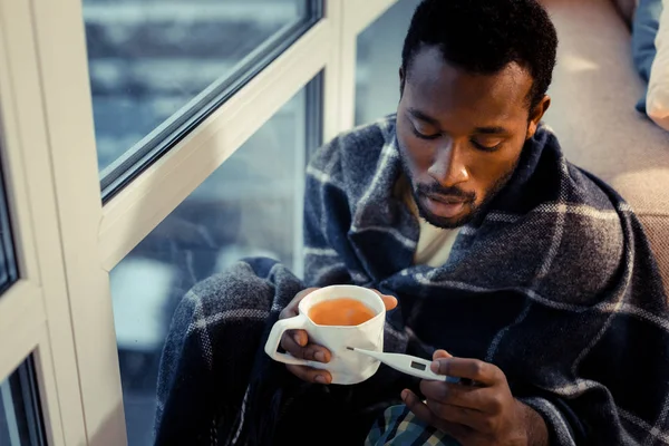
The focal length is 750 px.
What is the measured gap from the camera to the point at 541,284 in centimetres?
88

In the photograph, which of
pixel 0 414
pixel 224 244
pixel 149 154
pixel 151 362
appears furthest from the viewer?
pixel 224 244

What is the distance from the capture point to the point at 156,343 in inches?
40.4

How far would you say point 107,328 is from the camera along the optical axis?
0.77 meters

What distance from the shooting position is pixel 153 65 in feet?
3.28

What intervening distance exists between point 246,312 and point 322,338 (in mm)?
179

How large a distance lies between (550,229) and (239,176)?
51 cm

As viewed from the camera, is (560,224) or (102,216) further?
(560,224)

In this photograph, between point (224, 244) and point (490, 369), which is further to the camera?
point (224, 244)

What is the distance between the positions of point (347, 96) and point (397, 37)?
0.49 ft

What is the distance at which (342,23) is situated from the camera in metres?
1.26

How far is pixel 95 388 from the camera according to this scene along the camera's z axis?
77cm

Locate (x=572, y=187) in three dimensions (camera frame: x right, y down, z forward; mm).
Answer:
(275, -41, 871)

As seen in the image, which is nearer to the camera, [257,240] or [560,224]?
[560,224]

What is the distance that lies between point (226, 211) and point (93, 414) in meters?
0.47

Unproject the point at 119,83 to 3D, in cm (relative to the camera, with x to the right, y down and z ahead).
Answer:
(-25, -16, 87)

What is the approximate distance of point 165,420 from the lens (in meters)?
0.86

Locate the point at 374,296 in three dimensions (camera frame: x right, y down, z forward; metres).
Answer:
(0.04, 0.07, 0.76)

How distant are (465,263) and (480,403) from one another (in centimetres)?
20

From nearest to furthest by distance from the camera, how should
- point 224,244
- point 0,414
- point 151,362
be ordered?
point 0,414 → point 151,362 → point 224,244

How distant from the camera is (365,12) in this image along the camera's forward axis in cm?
131

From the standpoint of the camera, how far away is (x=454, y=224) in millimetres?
865

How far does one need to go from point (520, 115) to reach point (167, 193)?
0.39 metres
